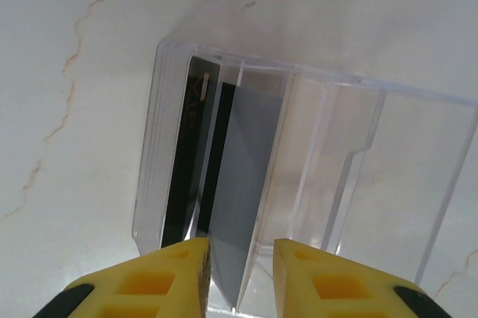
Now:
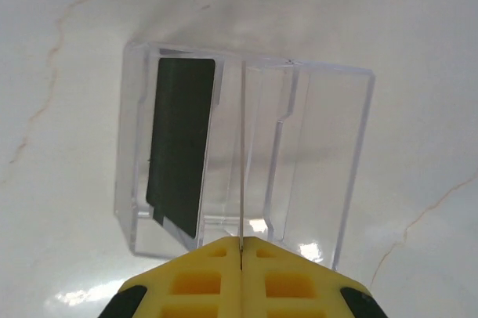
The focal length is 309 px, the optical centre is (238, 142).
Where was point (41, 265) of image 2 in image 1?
hidden
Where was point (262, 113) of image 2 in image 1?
[312, 130]
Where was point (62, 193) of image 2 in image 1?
[83, 222]
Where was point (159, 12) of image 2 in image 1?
[195, 10]
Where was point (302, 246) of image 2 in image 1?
hidden
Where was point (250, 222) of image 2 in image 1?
hidden
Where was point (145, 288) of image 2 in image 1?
on the gripper
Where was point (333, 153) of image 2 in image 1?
[391, 174]
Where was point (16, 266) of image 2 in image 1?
[33, 301]
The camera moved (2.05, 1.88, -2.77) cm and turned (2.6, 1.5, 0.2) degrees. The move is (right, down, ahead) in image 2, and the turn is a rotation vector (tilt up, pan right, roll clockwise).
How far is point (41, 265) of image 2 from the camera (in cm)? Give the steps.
Match in image 1: hidden, so can't triangulate
Estimated depth ≈ 19.2 cm
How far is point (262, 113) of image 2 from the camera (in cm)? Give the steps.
Match in image 1: (312, 130)
Lens distortion: small
Corrected for the turn = (312, 130) rotated by (-2.6, -1.5, -0.2) degrees = (303, 144)
Disparity in x = 303 - 262 = 41 px
Pixels from centre = 303 - 238 = 65 px
Depth = (focal length · move right - pixels from centre · move ahead) / disparity = (309 · 2.05 - 65 · (-2.77)) / 41 = (633.45 - (-180.05)) / 41 = 813.5 / 41 = 19.8 cm
